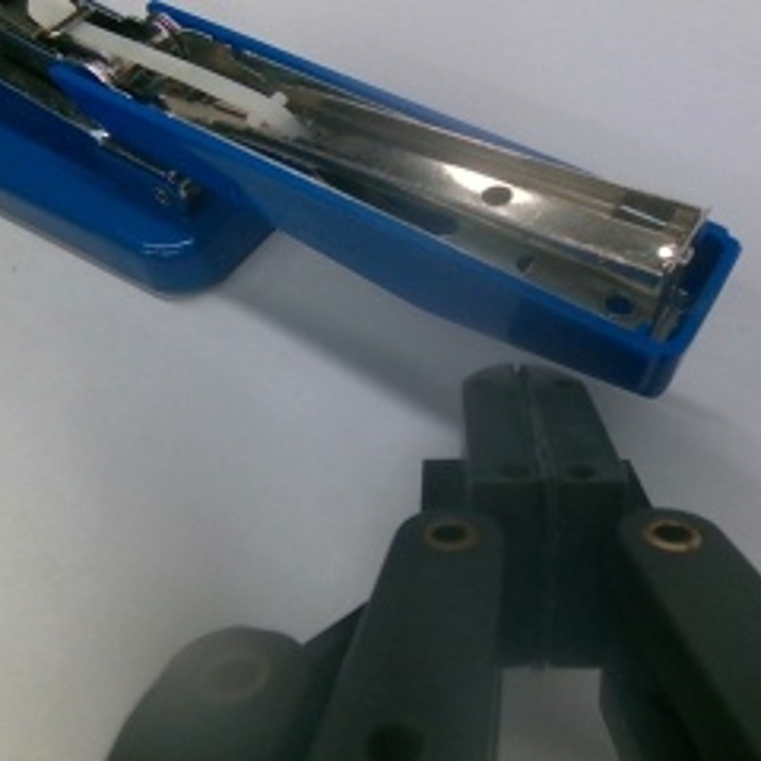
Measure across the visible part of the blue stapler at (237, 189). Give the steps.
Actual size ≈ 4.5 cm
Edge pixels: (199, 290), (288, 56)
Apparent size = sqrt((288 - 199)^2 + (290 - 56)^2) = 250 px
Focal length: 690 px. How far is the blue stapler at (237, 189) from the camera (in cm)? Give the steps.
Distance from the camera = focal length * actual size / apparent size = 690 * 4.5 / 250 = 12.4 cm
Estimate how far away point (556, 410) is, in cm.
9.0
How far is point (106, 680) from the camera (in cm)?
9.7
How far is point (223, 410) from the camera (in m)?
0.12
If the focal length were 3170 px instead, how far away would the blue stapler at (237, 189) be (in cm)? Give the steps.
Distance from the camera = focal length * actual size / apparent size = 3170 * 4.5 / 250 = 57.1 cm
